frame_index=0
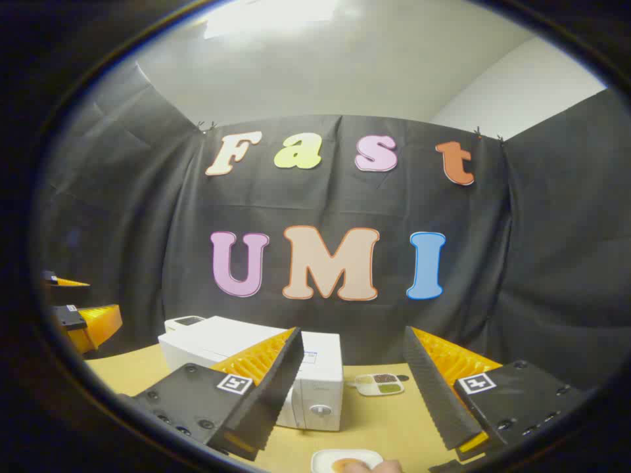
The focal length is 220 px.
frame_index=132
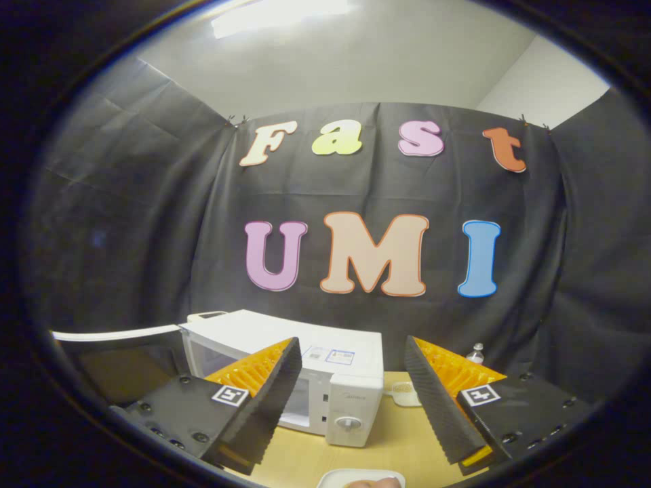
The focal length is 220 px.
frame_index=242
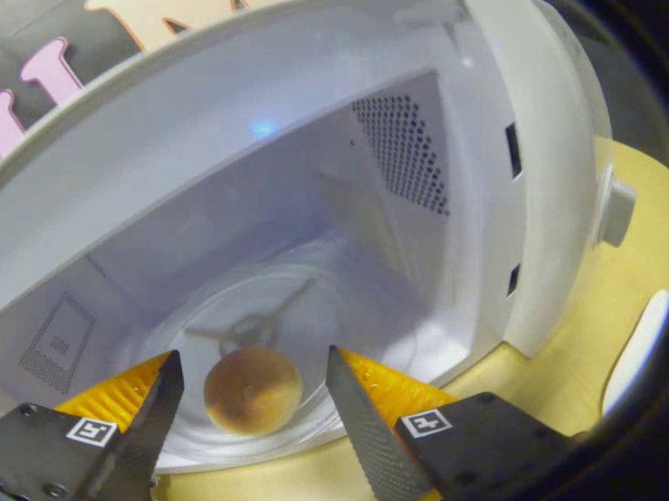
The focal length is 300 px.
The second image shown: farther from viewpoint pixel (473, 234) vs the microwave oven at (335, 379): Pixel (473, 234)
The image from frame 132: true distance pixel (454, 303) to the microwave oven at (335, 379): 22.3 inches
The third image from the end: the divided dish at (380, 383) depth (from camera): 20.6 inches
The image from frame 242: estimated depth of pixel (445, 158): 4.1 inches
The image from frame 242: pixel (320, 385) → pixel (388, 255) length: 4.5 inches
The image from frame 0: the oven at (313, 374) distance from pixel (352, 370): 18.5 inches
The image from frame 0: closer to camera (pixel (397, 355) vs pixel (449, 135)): Pixel (397, 355)
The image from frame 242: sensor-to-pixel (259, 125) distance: 2.2 inches
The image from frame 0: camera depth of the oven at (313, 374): 12.4 inches
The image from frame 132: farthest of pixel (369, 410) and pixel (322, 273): Pixel (322, 273)
